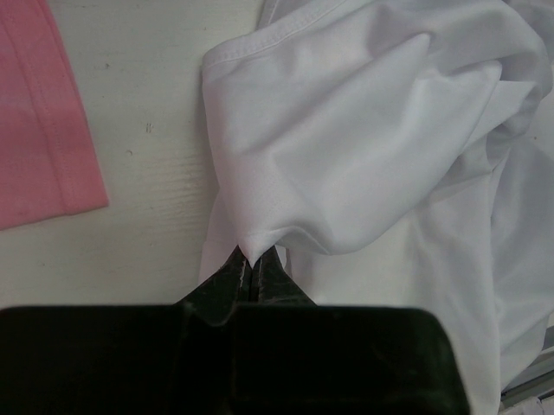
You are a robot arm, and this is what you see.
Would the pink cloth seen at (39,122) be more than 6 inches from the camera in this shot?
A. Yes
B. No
A. Yes
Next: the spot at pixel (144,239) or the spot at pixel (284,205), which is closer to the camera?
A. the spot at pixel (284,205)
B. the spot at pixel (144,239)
A. the spot at pixel (284,205)
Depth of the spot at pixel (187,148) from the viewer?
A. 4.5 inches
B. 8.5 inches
B. 8.5 inches
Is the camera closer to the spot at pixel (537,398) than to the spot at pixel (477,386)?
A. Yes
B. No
B. No
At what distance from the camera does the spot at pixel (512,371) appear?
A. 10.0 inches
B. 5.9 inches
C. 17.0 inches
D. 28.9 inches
A. 10.0 inches
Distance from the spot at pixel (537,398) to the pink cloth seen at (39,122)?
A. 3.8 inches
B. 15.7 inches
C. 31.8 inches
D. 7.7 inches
B. 15.7 inches
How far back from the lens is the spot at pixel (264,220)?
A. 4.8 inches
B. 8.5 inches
A. 4.8 inches
